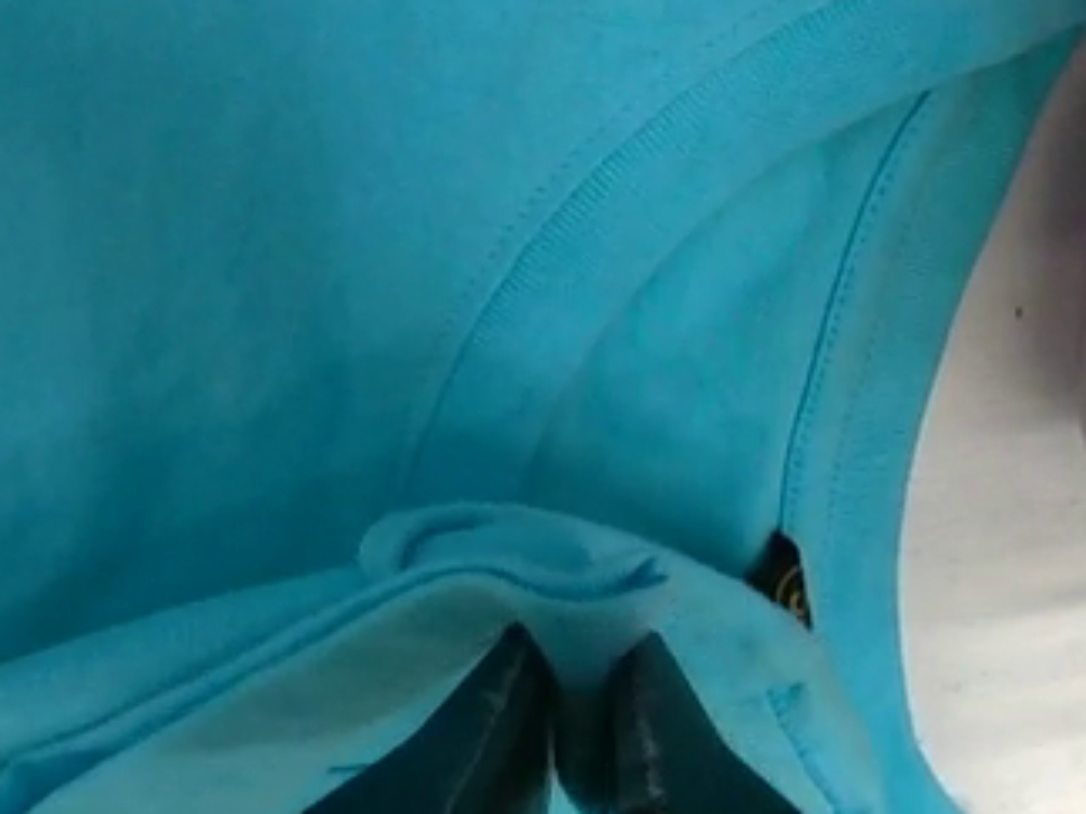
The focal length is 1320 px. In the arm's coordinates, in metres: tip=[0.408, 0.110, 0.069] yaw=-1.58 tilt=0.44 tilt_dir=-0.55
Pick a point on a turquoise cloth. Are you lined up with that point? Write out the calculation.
Turquoise cloth: pixel (243, 200)
Spot straight below the gripper: (572, 635)
Error right in the image ≈ -0.032 m
Error up in the image ≈ 0.040 m
Image right, in the arm's axes = (cos(yaw), sin(yaw)) = (cos(-1.58), sin(-1.58)) = (-0.009, -1.000)
Image up, in the arm's axes = (-sin(yaw), cos(yaw)) = (1.000, -0.009)
Move = error right × image right + error up × image up = -0.032 × (-0.009, -1.000) + 0.040 × (1.000, -0.009) = (0.040, 0.032) m
New position = tip + move = (0.408, 0.110) + (0.040, 0.032) = (0.448, 0.142) m
Length of the move = √(0.040² + 0.032²) = 0.051 m
Lined up (within 0.02 m)? 0.051 ≥ 0.02, so no
